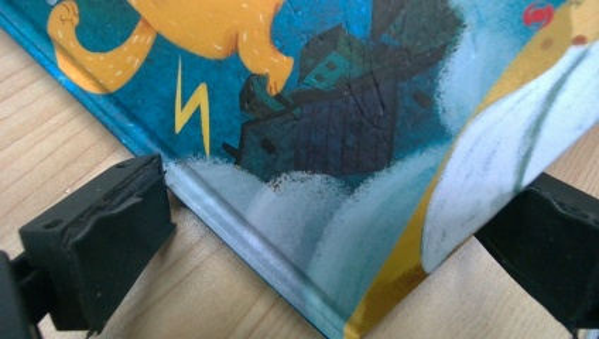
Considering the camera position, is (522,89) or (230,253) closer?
(522,89)

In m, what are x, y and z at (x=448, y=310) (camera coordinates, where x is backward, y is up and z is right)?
(-0.099, -0.046, 0.049)

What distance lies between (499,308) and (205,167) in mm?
106

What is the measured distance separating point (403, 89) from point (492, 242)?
4.6 cm

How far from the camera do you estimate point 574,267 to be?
0.060 metres

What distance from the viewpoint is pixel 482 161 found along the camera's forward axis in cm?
6.8

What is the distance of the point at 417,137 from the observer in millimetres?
70

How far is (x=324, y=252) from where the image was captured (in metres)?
0.079

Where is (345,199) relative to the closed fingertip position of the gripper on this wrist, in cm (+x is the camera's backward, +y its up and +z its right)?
(3.6, -0.6, 0.1)

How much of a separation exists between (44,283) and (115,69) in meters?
0.061

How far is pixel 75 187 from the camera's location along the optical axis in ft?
0.311

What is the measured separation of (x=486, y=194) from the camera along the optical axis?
68 millimetres

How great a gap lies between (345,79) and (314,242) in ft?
0.135

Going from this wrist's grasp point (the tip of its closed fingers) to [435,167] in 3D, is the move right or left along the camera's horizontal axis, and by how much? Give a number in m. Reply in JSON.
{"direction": "right", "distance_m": 0.021}

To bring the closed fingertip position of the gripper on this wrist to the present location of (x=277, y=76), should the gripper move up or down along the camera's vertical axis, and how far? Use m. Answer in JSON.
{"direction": "up", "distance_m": 0.025}

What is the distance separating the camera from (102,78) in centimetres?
9.1

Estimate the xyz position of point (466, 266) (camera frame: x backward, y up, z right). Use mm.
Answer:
(-103, -33, 57)

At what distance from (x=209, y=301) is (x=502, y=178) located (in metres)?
0.083

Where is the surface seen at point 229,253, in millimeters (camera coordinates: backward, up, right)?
(-87, -24, -20)

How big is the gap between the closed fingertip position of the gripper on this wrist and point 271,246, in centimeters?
3.8

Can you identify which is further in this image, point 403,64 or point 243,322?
point 243,322

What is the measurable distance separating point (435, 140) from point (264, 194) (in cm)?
4.4

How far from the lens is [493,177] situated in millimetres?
68

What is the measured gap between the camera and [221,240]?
8.7 cm
